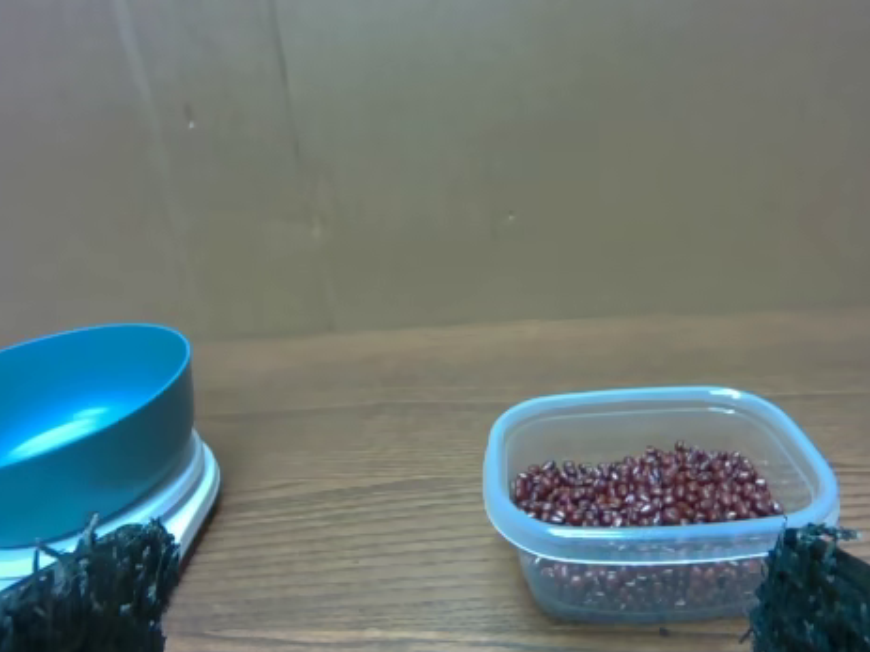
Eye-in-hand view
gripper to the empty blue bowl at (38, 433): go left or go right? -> Left.
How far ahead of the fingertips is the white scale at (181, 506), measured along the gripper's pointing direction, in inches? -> 8.6 inches.
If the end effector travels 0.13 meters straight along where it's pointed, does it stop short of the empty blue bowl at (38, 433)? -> Yes.
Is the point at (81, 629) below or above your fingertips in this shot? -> Below.
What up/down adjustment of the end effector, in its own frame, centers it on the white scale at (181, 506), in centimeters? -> 17.5 centimeters down.
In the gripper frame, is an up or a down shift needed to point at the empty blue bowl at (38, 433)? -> Down.
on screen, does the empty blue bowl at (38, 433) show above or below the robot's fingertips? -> Above.
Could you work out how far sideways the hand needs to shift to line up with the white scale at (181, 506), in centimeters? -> 17.8 centimeters left.
